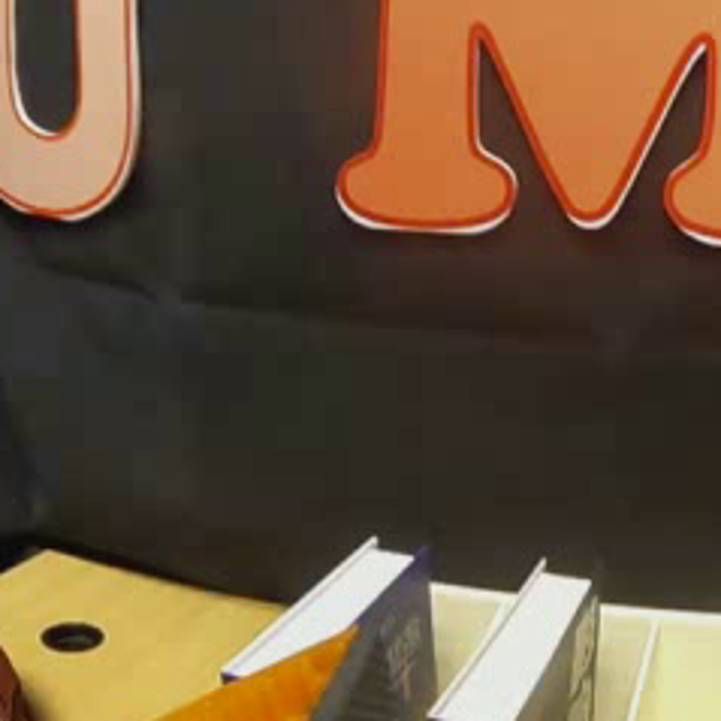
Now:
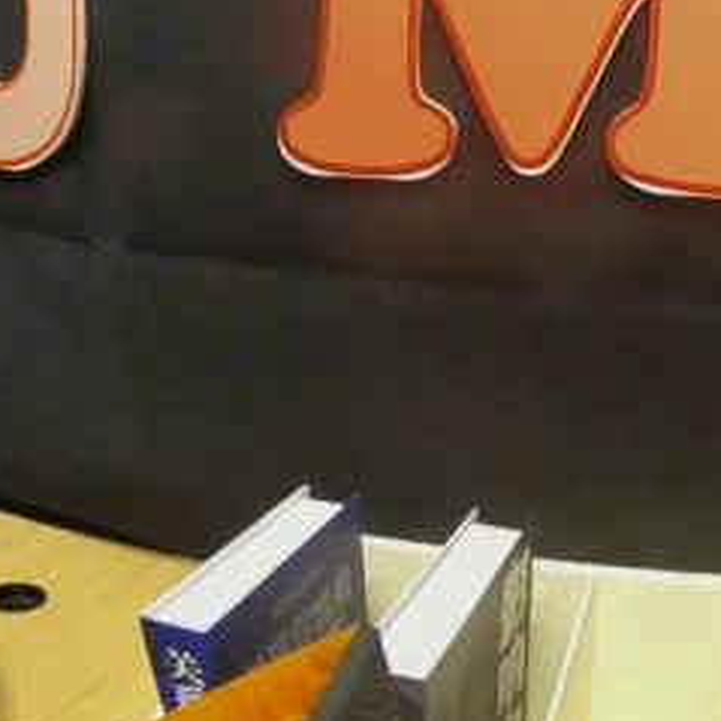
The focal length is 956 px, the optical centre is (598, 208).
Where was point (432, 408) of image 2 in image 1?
[495, 457]
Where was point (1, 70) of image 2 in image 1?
[54, 121]
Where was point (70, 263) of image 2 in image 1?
[126, 312]
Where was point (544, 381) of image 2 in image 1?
[605, 427]
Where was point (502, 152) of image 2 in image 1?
[561, 205]
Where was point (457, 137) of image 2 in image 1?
[516, 190]
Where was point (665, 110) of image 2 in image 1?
out of view
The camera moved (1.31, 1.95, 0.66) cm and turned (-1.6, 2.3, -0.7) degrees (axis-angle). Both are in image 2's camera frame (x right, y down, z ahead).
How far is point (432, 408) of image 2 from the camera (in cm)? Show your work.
Same point in image 1: (495, 457)
Lens distortion: too large to triangulate
Depth by eye ≈ 66.2 cm
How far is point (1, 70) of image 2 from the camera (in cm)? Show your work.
Same point in image 1: (54, 121)
Lens distortion: too large to triangulate
Depth by eye ≈ 65.9 cm
